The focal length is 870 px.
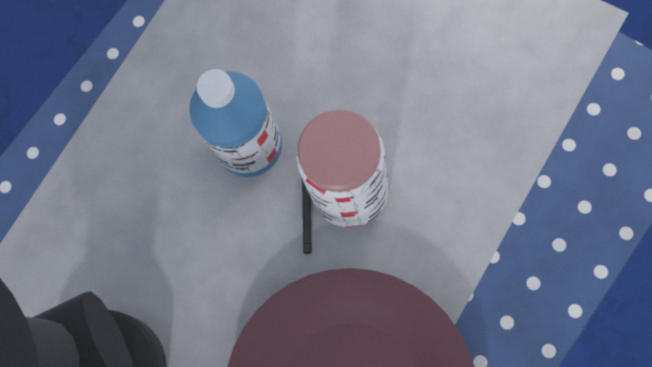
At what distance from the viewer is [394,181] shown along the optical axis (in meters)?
0.867

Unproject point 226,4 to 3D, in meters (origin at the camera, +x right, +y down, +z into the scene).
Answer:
(-0.108, -0.193, 0.938)

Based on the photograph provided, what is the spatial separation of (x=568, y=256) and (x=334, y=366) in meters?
0.245

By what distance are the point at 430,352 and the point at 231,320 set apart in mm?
194

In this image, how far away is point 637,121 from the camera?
859mm

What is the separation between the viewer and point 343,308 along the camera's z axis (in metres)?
0.830

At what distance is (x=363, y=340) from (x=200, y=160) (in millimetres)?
248

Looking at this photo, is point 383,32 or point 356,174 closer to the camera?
point 356,174

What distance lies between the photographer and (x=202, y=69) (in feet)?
3.020

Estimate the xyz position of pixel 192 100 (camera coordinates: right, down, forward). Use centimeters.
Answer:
(-12.0, -7.5, 78.2)

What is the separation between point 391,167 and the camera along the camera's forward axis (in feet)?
2.858

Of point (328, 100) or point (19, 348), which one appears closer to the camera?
point (19, 348)

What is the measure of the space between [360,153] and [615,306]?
1.044 m

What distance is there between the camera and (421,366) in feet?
2.661

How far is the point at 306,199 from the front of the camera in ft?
2.830

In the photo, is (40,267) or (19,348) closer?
(19,348)

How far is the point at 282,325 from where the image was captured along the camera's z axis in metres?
0.826
